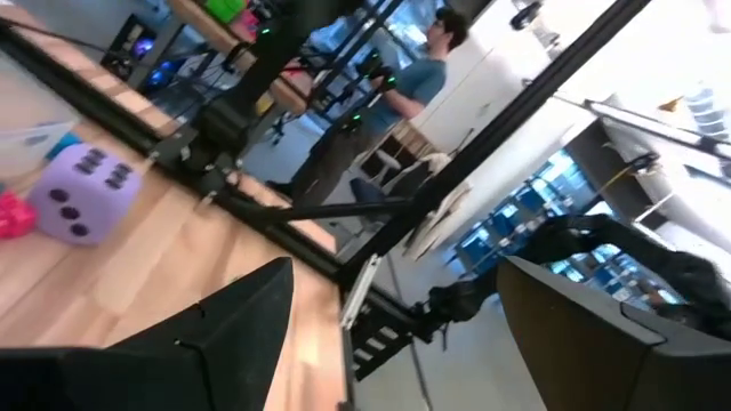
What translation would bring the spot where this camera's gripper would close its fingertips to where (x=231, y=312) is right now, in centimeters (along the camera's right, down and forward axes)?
(-3.6, 0.0, -4.0)

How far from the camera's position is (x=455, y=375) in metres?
2.723

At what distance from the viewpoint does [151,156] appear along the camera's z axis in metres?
0.586

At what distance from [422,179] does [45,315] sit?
2556 mm

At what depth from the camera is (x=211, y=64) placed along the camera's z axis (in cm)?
278.5

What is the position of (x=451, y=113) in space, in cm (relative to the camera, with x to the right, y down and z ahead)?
(104.1, -118.5, 458.6)

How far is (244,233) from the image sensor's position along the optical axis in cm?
65.9

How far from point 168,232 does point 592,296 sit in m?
0.554

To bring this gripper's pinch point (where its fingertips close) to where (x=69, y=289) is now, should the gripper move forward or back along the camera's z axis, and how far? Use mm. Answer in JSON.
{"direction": "forward", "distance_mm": 255}

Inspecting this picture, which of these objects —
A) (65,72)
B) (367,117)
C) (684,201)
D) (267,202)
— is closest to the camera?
(65,72)

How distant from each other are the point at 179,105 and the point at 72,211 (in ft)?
7.294

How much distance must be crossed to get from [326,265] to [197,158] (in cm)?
31.6

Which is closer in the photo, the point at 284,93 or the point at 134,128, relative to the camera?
the point at 134,128

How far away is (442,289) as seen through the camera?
0.841 meters

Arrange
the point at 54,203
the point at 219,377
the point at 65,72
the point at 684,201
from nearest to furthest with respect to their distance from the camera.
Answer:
the point at 219,377 → the point at 54,203 → the point at 65,72 → the point at 684,201

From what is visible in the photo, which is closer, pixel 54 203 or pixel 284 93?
pixel 54 203

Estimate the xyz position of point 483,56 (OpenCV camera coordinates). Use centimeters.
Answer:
(137.2, -180.6, 435.5)

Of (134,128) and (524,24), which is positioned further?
(524,24)

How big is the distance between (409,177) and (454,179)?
7.125 ft

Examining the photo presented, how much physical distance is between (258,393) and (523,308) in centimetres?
6.7

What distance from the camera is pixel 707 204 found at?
384.2 centimetres

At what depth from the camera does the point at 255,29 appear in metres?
1.898

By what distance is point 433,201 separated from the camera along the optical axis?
686 mm

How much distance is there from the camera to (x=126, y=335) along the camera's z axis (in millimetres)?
373

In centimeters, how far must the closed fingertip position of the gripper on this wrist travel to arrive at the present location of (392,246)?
61.8

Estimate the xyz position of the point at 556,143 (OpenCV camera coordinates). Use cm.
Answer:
(222.0, -77.3, 432.0)

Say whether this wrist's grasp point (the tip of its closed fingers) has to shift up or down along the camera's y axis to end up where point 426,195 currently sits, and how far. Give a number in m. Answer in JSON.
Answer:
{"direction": "up", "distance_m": 0.044}
